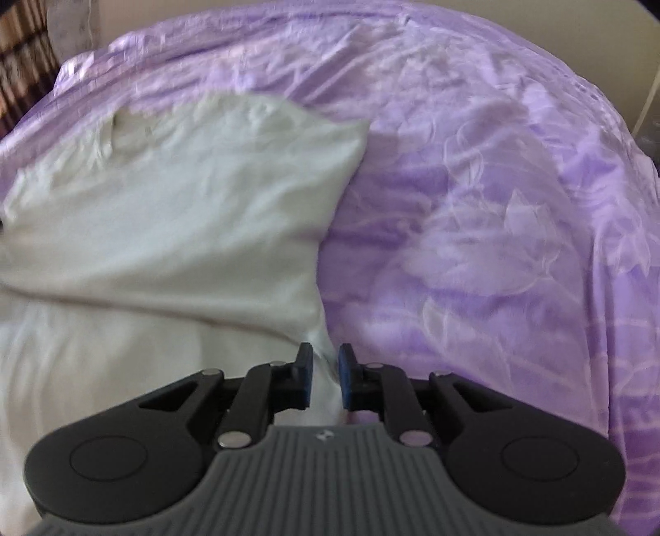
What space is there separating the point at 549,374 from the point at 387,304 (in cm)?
11.1

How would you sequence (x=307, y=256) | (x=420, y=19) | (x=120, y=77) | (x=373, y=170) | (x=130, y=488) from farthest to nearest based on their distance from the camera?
(x=420, y=19) > (x=120, y=77) > (x=373, y=170) > (x=307, y=256) > (x=130, y=488)

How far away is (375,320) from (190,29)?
904mm

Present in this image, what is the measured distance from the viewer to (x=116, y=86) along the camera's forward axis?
0.396 metres

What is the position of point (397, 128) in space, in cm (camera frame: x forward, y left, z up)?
(27.7, -7.4, 14.5)

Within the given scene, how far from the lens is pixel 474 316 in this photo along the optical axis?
168 millimetres

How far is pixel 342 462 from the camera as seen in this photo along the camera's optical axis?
0.161 ft

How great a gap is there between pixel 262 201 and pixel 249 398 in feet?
0.619

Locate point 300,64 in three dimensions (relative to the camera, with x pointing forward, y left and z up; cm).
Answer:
(36.5, 3.2, 29.6)

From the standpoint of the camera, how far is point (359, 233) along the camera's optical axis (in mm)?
219

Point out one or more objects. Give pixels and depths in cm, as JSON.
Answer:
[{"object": "purple floral bedspread", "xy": [496, 205], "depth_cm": 21.6}]

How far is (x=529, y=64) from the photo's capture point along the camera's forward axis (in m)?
0.381

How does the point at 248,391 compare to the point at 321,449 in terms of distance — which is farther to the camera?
the point at 248,391

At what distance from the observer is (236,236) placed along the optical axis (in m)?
0.220

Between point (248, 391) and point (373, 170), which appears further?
point (373, 170)

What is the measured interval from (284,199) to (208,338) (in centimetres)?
12.0

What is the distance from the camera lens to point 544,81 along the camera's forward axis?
0.334 m

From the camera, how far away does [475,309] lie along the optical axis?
0.560 ft
